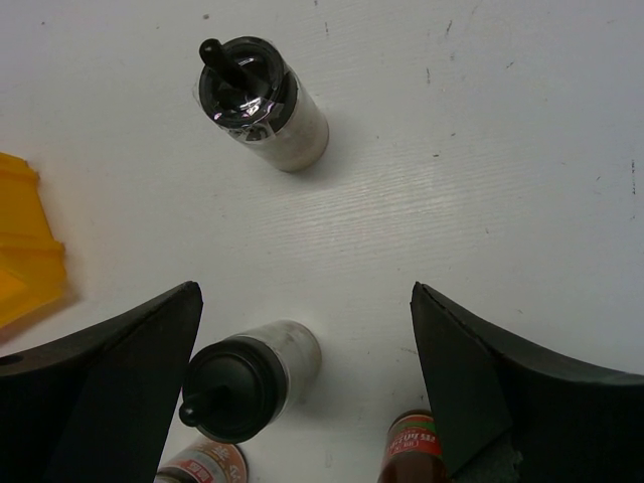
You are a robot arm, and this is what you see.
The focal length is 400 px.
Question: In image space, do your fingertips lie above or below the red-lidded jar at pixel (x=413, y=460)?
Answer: In the 2D image, the fingertips are above the red-lidded jar at pixel (x=413, y=460).

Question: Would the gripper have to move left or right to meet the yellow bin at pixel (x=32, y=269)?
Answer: Going by the photo, left.

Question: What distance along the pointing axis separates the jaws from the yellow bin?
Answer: 135 mm more.

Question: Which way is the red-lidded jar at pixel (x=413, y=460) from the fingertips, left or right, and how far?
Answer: Maybe 60 mm to the right.

